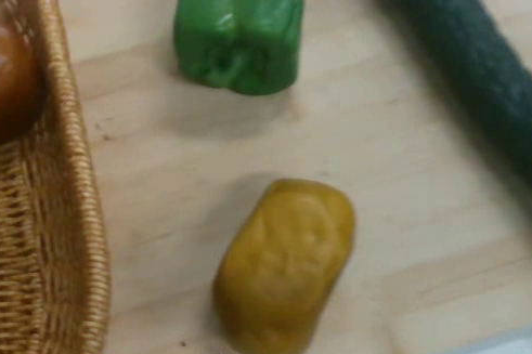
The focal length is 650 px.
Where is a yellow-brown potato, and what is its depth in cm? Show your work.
Location: (281, 267)
Edges: (242, 352), (320, 183)
Apparent span = sqrt((320 - 242)**2 + (352 - 183)**2) = 186 px
True span ~ 8.8 cm
Depth = focal length * true span / apparent span = 650 * 8.8 / 186 = 30.8 cm
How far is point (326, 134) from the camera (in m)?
0.36
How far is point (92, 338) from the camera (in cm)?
28.6
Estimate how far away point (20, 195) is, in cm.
34.6
